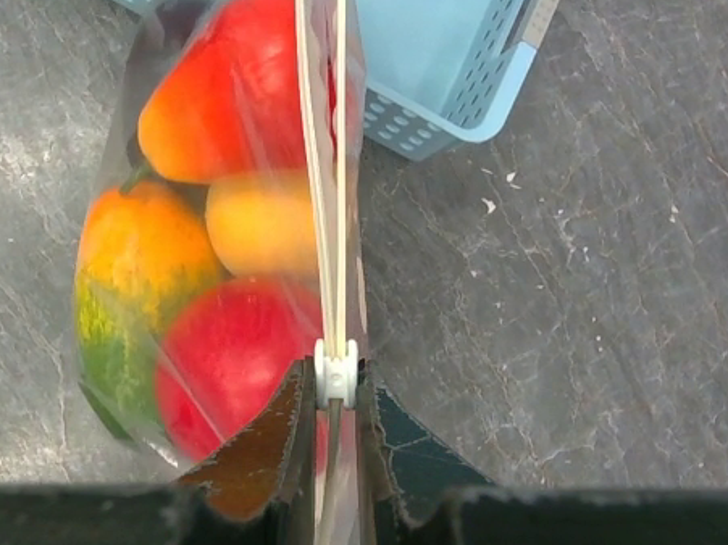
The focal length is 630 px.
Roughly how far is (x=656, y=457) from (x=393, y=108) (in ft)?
0.995

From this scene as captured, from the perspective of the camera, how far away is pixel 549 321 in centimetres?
42.2

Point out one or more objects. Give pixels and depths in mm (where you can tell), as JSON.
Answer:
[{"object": "small white slider", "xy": [334, 371], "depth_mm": 136}, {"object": "zip strip", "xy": [310, 118]}]

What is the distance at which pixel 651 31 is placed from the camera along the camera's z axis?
0.459 metres

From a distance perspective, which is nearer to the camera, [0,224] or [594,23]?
[0,224]

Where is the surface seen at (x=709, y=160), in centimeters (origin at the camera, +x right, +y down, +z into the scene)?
(25.0, -8.1, 46.5)

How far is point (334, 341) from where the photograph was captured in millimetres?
139

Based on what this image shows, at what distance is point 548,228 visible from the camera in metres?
0.427

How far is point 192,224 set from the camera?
0.234m

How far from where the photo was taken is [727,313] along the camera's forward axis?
0.459m

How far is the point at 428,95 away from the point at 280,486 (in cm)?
36.6

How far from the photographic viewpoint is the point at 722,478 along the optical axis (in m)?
0.449

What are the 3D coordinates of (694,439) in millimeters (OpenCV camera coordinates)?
(234, 118, 445)

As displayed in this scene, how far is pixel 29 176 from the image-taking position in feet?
1.134

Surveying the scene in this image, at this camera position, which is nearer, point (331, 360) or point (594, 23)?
point (331, 360)

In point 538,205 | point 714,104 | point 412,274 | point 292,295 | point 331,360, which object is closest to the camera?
point 331,360

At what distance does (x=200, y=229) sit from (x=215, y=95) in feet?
0.160

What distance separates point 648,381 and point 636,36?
244 mm
